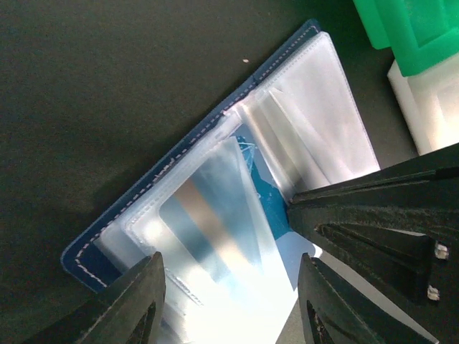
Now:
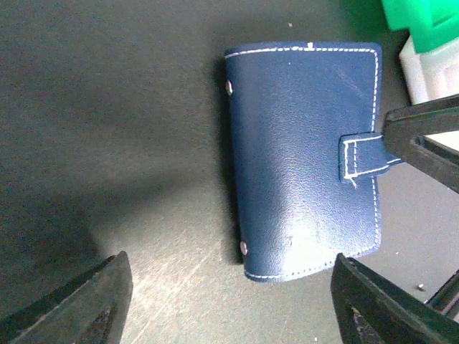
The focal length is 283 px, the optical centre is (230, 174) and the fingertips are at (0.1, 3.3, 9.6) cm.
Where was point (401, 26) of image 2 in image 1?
[384, 45]
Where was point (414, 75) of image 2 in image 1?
[406, 99]
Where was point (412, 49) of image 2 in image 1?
[398, 71]
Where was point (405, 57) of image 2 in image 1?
[393, 79]
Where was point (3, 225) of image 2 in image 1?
out of view
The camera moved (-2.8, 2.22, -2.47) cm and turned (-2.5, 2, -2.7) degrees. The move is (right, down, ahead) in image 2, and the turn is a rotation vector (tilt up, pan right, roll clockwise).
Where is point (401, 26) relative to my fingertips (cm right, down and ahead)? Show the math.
Same point in image 1: (384, 45)
Lens distortion: small
With the camera's turn undone = (384, 45) rotated by (2.5, -2, 2.7) degrees = (381, 40)
Disparity in x = 381 - 401 = -20 px
Pixels from centre = 381 - 230 = 151 px
Depth = (focal length × move right - pixels from centre × move ahead) / disparity = (283 × (-2.8) - 151 × (-2.47)) / (-20) = (-792.4 - (-372.97)) / (-20) = -419.43 / (-20) = 21.0 cm
Right of the camera ≈ 13.0 cm
Down from the camera ≈ -11.2 cm
From the fingertips = (right, down, depth) - fingertips = (13.0, -11.2, 21.0) - (0.1, 3.3, 9.6) = (12.9, -14.5, 11.4) cm
Between the fingers? no
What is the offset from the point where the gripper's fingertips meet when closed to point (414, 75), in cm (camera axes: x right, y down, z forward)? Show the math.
Same point in image 1: (406, 99)
Lens distortion: small
With the camera's turn undone = (406, 99) rotated by (2.5, -2, 2.7) degrees = (398, 95)
Disparity in y = 95 - 75 = 20 px
Pixels from centre = 95 - 174 = -79 px
Depth = (focal length × move down - pixels from centre × move ahead) / disparity = (283 × 2.22 - (-79) × (-2.47)) / 20 = (628.26 - 195.13) / 20 = 433.13 / 20 = 21.7 cm
Right of the camera ≈ 14.5 cm
Down from the camera ≈ -7.7 cm
From the fingertips = (right, down, depth) - fingertips = (14.5, -7.7, 21.7) - (0.1, 3.3, 9.6) = (14.4, -11.0, 12.1) cm
Between the fingers? no
